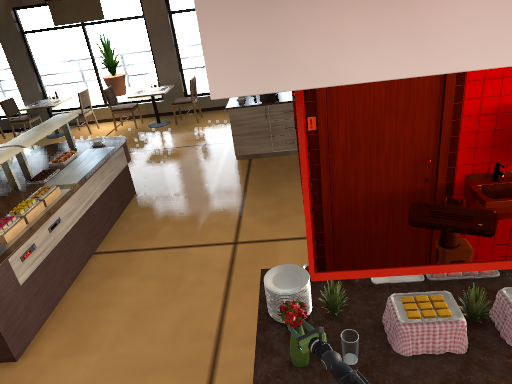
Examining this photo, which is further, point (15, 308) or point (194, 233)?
point (194, 233)

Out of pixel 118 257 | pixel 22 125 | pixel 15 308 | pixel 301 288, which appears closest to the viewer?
pixel 301 288

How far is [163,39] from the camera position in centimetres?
876.0

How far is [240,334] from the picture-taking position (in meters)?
3.107

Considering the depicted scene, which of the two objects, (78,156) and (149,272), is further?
(78,156)

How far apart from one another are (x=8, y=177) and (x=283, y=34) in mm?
4355

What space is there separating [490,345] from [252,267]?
2.353m

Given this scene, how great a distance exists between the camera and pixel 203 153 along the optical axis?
6.872 m

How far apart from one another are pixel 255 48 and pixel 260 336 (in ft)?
5.476

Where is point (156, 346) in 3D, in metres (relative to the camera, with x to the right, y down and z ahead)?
(-0.771, 1.197, 3.104)

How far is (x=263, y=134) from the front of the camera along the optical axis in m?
6.100

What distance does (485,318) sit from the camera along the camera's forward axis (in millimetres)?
1880

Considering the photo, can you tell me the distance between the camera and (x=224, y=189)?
5.483 metres

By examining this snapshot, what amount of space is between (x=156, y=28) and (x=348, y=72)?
907.6 centimetres

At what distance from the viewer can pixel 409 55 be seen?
53.9 centimetres

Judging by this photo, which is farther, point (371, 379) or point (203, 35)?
point (371, 379)

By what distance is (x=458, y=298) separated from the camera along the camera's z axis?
73.91 inches

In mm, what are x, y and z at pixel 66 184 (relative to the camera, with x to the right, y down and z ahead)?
(-1945, -77, 4113)

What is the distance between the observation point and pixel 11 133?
985.9cm

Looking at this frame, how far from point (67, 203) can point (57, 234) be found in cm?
33.7

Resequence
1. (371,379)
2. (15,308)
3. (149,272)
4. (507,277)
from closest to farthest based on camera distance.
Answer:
(371,379)
(507,277)
(15,308)
(149,272)

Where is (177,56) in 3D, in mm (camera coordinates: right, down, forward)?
(-1760, -3038, 8983)

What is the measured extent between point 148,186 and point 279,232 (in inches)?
96.93
